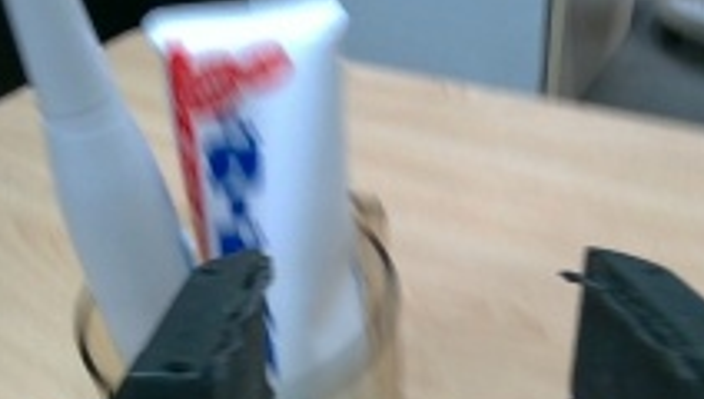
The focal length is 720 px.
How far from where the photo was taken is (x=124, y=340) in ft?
0.544

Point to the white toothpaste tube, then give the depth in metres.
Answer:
(260, 174), 0.156 metres

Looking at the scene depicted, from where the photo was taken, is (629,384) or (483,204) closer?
(629,384)

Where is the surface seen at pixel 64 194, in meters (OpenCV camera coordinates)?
(-0.061, -0.001, 0.154)

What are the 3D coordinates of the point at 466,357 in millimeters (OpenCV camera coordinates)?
(45, 62, 280)

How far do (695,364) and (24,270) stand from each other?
0.346 m

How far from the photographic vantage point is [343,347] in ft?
0.532

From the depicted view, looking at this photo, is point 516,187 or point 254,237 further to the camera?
point 516,187

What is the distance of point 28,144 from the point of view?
0.463 m

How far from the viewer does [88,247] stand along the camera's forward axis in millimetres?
157

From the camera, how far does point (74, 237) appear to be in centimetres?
15.9

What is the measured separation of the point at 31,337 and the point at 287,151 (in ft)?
0.705

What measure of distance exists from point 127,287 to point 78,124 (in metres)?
0.037

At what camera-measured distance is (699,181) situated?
0.363m

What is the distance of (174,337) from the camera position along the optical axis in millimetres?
78

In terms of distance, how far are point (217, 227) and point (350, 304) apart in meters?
0.035

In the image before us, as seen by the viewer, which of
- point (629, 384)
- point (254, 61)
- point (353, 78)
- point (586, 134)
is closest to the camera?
point (629, 384)

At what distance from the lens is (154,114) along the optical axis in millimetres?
478
